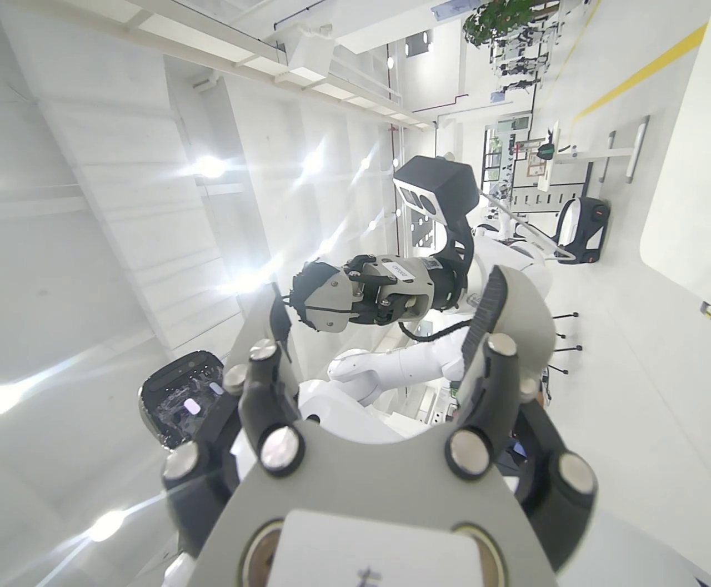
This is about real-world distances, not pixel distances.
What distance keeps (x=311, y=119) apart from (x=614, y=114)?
417.1cm

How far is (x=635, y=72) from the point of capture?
193.8cm

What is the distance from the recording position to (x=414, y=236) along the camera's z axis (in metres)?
7.701

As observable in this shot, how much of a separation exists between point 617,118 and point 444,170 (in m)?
3.189

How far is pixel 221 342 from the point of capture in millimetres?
3398

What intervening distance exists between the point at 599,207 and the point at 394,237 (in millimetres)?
5449

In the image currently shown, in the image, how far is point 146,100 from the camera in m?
2.383

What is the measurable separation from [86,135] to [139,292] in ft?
4.646

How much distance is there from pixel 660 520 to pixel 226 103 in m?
5.091

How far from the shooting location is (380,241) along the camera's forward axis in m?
6.845

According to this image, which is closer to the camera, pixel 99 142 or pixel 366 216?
pixel 99 142

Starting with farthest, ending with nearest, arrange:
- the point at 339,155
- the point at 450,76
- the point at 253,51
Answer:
1. the point at 450,76
2. the point at 339,155
3. the point at 253,51

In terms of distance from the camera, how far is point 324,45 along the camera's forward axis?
110.37 inches

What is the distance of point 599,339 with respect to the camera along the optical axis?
6.857 ft

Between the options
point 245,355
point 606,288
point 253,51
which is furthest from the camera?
point 253,51

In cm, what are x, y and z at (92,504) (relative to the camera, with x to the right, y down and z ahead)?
(-304.3, 245.8, 260.4)

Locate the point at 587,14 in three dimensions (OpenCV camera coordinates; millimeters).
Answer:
(2862, -3521, 3331)

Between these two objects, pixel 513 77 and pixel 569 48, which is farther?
pixel 513 77

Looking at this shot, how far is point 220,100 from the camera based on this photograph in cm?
310.4

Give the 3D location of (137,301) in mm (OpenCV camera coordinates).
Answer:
(-2688, 303, 2783)

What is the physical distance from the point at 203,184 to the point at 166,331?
69.72 inches

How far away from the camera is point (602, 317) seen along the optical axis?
2.088 meters

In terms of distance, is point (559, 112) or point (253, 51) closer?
point (253, 51)
